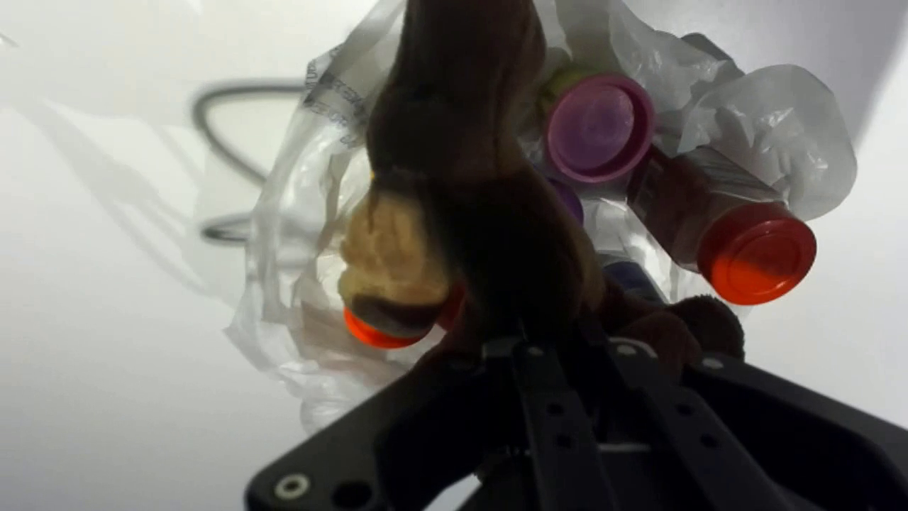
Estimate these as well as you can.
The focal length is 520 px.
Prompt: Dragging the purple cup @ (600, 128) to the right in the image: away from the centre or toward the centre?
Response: away from the centre

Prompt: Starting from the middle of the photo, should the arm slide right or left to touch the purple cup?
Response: right

